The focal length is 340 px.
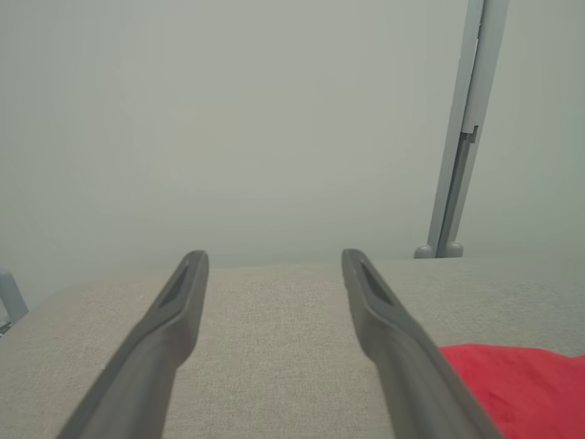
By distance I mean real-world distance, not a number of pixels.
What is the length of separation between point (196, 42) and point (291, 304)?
481 millimetres

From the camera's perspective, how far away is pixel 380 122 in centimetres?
66.6

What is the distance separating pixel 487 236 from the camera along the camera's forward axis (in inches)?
31.04

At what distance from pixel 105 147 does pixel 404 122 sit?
1.889ft

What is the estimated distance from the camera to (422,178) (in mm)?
719

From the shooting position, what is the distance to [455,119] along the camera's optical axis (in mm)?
682

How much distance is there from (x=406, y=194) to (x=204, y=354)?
567mm

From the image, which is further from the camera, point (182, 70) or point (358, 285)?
point (182, 70)

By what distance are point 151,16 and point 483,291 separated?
2.118ft

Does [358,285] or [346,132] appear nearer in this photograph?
[358,285]

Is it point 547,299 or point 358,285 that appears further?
point 547,299

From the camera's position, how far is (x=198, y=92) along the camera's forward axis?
2.004 feet

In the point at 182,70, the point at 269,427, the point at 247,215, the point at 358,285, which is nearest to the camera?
the point at 358,285

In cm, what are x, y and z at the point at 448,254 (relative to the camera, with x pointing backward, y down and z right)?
(-79.6, 8.4, 36.8)

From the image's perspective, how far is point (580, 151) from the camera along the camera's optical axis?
720 millimetres

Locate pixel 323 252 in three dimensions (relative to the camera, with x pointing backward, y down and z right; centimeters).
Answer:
(-75.5, 7.4, 6.9)

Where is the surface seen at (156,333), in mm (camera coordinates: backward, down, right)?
(-71, 25, -30)

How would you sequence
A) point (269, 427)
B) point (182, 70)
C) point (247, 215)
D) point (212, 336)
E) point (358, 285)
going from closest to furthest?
1. point (358, 285)
2. point (269, 427)
3. point (212, 336)
4. point (182, 70)
5. point (247, 215)

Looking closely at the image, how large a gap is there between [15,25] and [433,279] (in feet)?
2.486

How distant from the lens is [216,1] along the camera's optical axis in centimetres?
56.3

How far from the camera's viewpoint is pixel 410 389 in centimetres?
6.4

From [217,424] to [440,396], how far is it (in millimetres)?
226

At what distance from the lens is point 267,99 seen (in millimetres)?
628
